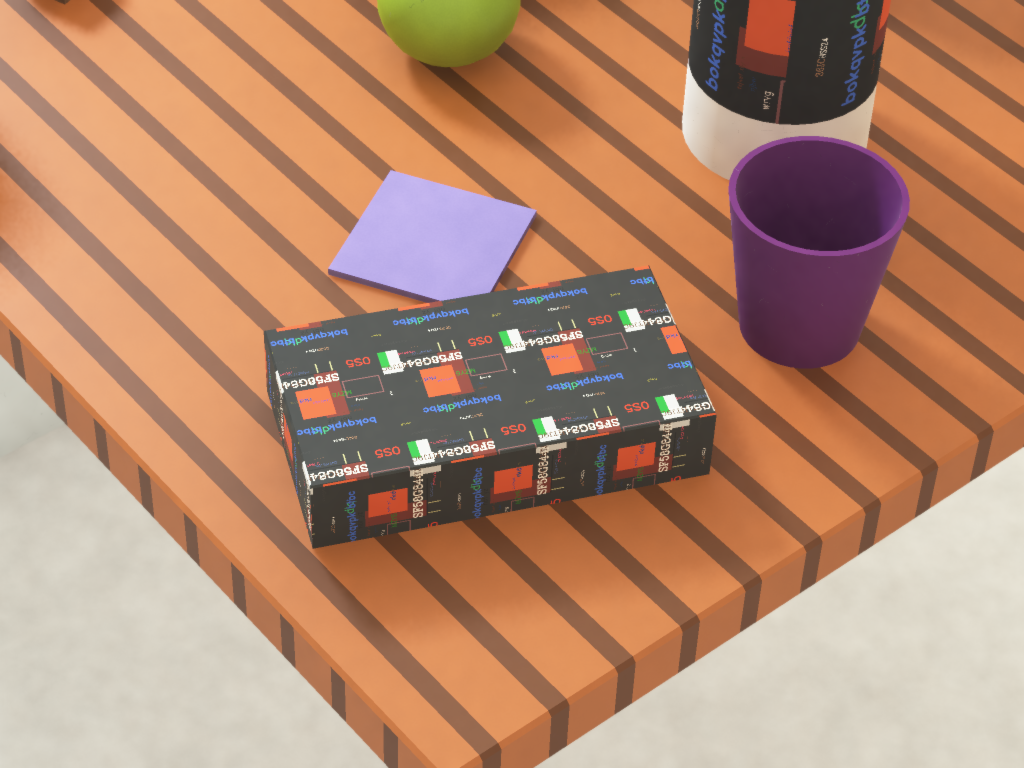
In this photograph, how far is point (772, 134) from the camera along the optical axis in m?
1.171

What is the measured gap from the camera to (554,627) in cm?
101.1

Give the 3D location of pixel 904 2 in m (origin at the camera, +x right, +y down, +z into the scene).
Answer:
(0.197, -0.191, 1.298)

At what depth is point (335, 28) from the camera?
4.168ft

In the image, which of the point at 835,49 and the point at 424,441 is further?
the point at 835,49

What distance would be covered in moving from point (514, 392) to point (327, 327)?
8.5 cm

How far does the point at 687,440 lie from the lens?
1050 mm

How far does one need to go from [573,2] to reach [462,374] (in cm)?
30.5

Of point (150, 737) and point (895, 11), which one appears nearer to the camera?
point (895, 11)

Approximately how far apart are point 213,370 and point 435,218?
0.133m

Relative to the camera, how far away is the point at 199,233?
3.819 ft

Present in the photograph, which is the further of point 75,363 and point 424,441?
point 75,363

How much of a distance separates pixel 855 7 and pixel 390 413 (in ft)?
0.916

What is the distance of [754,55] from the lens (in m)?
1.143

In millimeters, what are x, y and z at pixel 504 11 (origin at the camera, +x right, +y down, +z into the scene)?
(-4, -176, 1220)

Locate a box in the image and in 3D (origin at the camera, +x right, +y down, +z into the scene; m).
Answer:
(486, 405), at (-0.010, 0.009, 1.042)

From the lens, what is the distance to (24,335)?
3.660 feet

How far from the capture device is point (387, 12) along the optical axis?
1.223m
